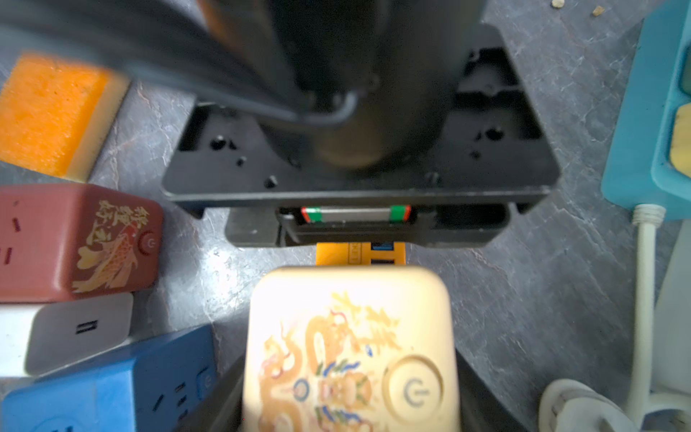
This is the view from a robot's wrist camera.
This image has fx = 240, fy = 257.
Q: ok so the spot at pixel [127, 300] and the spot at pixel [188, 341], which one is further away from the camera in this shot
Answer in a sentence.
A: Seen from the camera, of the spot at pixel [127, 300] and the spot at pixel [188, 341] the further one is the spot at pixel [127, 300].
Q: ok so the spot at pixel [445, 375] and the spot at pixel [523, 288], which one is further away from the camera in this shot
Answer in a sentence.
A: Seen from the camera, of the spot at pixel [445, 375] and the spot at pixel [523, 288] the further one is the spot at pixel [523, 288].
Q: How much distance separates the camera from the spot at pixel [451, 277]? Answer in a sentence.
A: Relative to the camera, the spot at pixel [451, 277] sits at a depth of 16.2 cm.
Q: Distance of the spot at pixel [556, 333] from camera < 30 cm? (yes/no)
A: Yes.
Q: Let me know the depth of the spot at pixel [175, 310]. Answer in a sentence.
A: The spot at pixel [175, 310] lies at roughly 16.3 cm from the camera.
